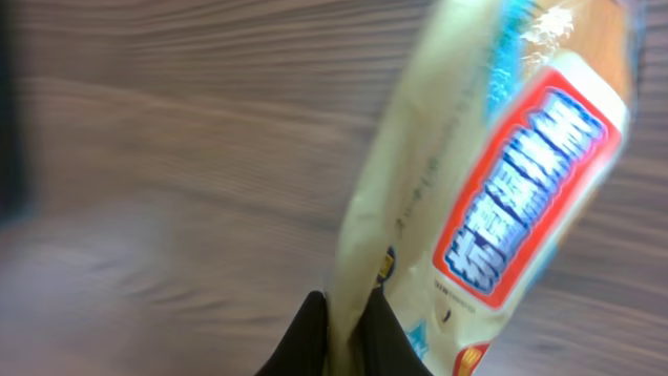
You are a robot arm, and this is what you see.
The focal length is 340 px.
The camera's distance to pixel (560, 264) comes out to 198 mm.
Pixel (41, 322) appears at a camera distance of 365 mm.
Checking pixel (298, 258) against pixel (53, 196), the farther from the camera turns out to be pixel (53, 196).
A straight line from pixel (560, 264) to pixel (41, 322) would be 488 mm long.
As the crow flies, pixel (254, 58) to pixel (282, 270) is 153 mm.
Pixel (282, 270) has a depth from the camera of 258 mm.
